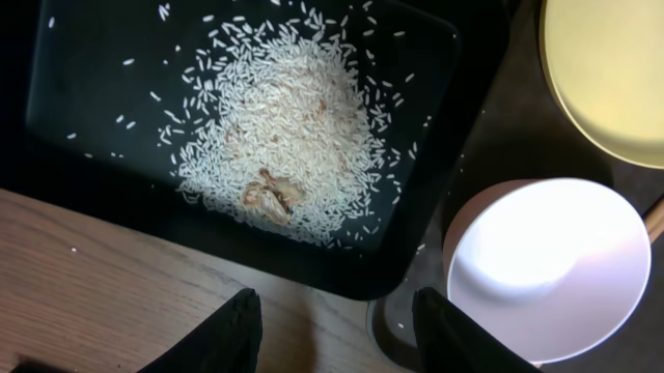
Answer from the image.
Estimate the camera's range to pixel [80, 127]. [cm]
21.8 centimetres
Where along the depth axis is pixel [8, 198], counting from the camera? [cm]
23.1 centimetres
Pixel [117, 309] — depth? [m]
0.254 metres
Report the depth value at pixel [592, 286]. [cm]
22.1 centimetres
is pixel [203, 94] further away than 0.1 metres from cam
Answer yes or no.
Yes
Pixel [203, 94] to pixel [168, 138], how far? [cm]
3.8 centimetres
